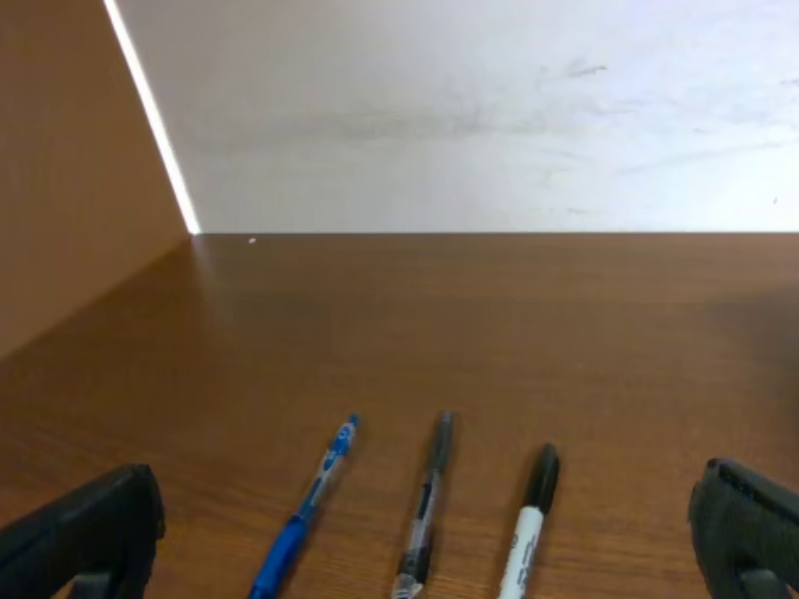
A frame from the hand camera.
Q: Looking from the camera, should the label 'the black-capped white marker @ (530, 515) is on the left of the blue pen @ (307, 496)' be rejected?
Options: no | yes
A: yes
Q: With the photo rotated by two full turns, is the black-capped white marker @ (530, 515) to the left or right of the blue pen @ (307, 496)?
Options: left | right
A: right
